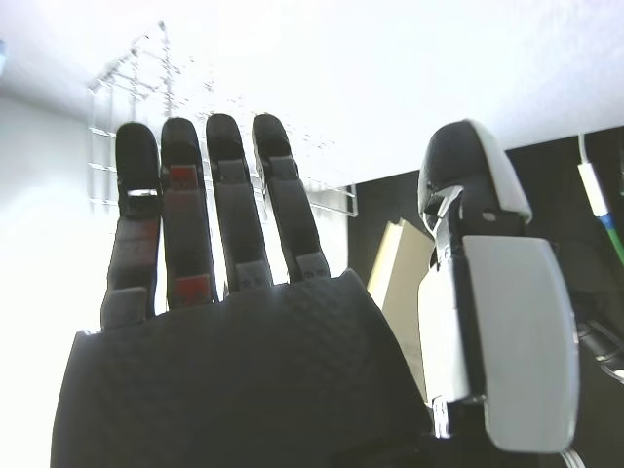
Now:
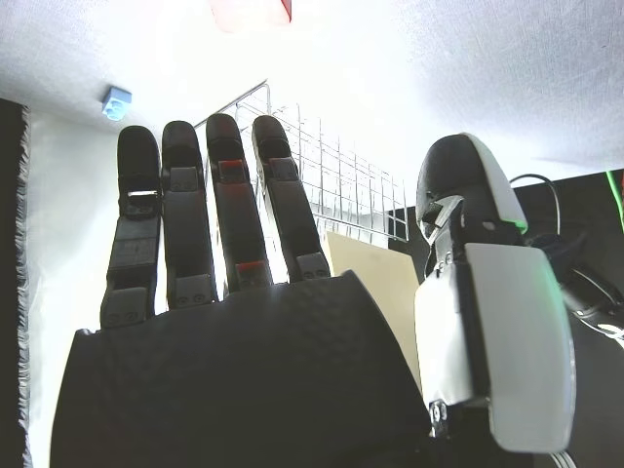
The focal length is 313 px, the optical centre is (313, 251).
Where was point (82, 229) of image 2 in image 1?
out of view
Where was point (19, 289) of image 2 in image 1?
out of view
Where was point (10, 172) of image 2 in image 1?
out of view
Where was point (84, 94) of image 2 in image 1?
out of view
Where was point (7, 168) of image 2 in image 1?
out of view
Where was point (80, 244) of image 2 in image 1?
out of view
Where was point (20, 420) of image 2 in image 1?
out of view
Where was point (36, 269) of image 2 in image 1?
out of view
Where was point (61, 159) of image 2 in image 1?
out of view
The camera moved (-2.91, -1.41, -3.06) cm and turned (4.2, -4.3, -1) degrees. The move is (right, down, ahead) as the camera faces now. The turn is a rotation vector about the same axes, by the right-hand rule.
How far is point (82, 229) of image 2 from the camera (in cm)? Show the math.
Match in image 1: out of view, so can't triangulate
Estimated depth: about 25.1 cm
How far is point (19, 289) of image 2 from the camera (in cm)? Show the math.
Match in image 1: out of view, so can't triangulate
Estimated depth: about 21.5 cm
